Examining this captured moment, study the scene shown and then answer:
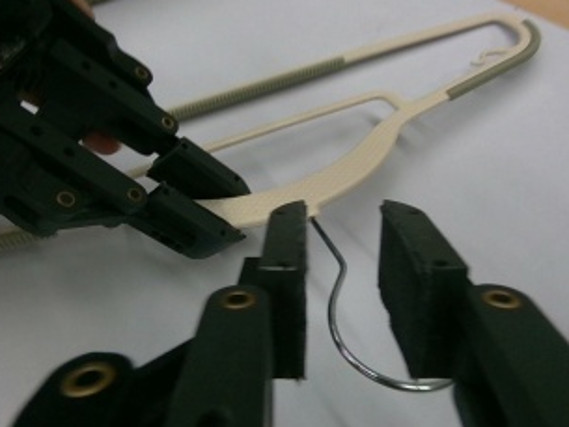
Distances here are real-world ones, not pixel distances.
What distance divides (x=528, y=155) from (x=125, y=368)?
0.710ft

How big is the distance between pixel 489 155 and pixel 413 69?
0.082m

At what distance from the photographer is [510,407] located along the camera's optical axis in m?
0.053

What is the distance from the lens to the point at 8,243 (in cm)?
20.0

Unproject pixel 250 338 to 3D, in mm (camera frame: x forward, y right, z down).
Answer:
(65, -5, 20)

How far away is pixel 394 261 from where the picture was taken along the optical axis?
92 mm

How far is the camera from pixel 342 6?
1.014ft

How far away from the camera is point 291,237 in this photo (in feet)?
0.300

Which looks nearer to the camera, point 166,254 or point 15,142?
point 15,142

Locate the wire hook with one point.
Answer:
[333,314]

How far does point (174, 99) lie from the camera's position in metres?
0.256

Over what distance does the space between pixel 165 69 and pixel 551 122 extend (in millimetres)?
242

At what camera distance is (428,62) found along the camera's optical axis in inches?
10.21

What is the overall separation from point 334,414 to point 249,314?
0.312ft

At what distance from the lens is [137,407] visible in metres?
0.063

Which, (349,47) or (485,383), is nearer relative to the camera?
(485,383)

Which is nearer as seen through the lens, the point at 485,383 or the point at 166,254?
the point at 485,383

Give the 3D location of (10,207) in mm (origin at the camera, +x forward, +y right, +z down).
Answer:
(130, -84, -2)
